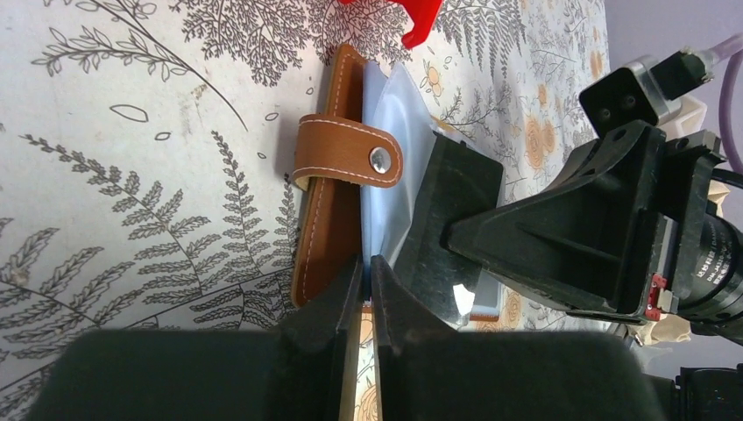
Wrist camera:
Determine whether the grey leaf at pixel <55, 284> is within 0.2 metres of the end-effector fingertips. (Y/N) Y.
